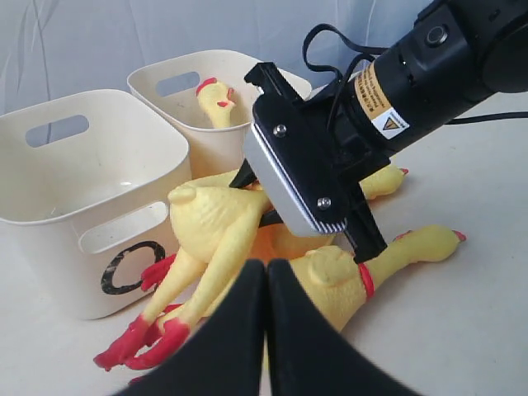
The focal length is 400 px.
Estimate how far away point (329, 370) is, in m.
0.065
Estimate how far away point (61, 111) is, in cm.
52.4
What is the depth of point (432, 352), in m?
0.364
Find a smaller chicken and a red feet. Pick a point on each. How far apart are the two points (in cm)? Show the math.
Smaller chicken: at (213, 94), depth ≈ 61.1 cm
Red feet: at (176, 330), depth ≈ 28.6 cm
Offset across the image ≈ 23.4 cm
Depth offset = 61.1 - 28.6 = 32.5 cm
Total distance = √(offset across the image² + depth offset²) = √(23.4² + 32.5²) = 40.0 cm
